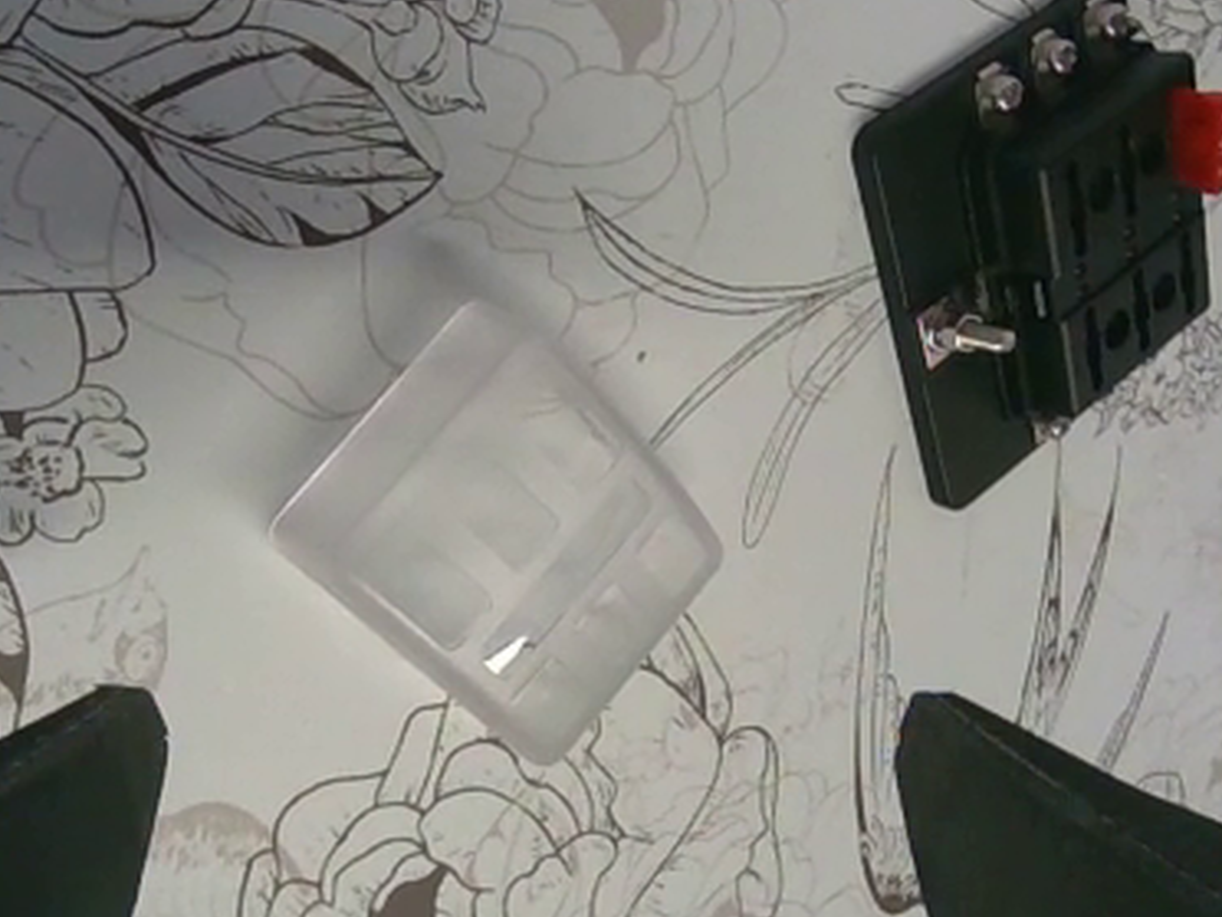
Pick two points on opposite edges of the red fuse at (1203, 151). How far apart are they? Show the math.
Real size ≈ 1.8 cm
Endpoints: (1203, 93), (1203, 192)
Size in pixels = 192 − 93 = 99 px
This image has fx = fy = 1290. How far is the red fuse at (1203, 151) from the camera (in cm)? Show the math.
Depth = focal length × real size / size in pixels = 1290 × 1.8 / 99 = 23.5 cm
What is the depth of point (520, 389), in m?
0.20
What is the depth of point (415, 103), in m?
0.18
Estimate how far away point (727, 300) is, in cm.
22.4
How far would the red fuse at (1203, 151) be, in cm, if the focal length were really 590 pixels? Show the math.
Depth = focal length × real size / size in pixels = 590 × 1.8 / 99 = 10.7 cm
